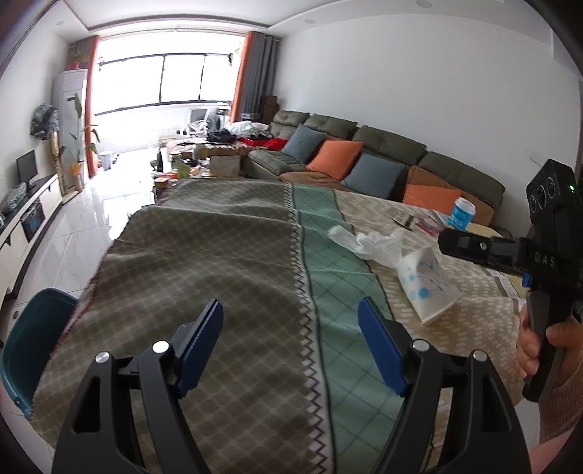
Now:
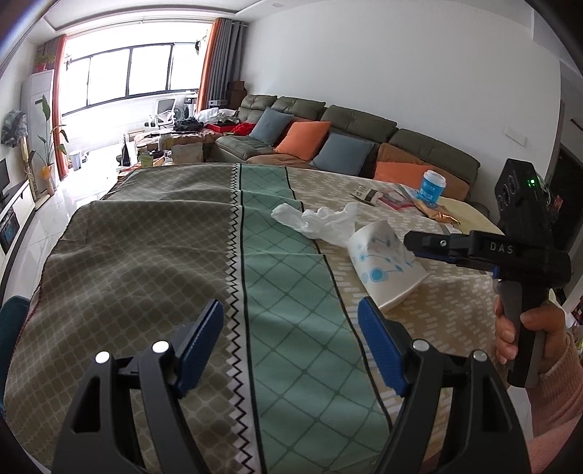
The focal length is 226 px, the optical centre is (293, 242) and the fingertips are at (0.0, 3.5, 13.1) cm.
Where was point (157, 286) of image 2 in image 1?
[233, 295]
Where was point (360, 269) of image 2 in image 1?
[408, 288]
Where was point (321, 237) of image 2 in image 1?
[373, 258]
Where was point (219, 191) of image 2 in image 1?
[278, 210]
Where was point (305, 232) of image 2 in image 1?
[359, 253]
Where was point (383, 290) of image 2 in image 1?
[427, 307]
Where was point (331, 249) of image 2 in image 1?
[380, 270]
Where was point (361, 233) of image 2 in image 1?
[410, 257]
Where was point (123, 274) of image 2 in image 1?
[196, 281]
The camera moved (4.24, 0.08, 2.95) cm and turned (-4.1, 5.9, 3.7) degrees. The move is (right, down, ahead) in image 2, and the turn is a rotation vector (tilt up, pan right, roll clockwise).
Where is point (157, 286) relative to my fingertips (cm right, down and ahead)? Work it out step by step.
In image 1: (233, 295)
Lens distortion: too large to triangulate
Depth: about 16.0 cm
Right of the camera: about -11.3 cm
Down from the camera: about 3.7 cm
From the fingertips = (right, down, depth) - fingertips = (-11.3, 3.7, 16.0) - (0.0, 3.5, 13.1) = (-11.3, 0.2, 2.9) cm
Between the fingers? no
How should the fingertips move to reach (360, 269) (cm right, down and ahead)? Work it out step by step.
In image 1: (408, 288)
Lens distortion: too large to triangulate
Depth: about 20.4 cm
Right of the camera: about 6.3 cm
Down from the camera: about 2.6 cm
From the fingertips = (right, down, depth) - fingertips = (6.3, 2.6, 20.4) - (0.0, 3.5, 13.1) = (6.3, -0.9, 7.3) cm
Between the fingers? no
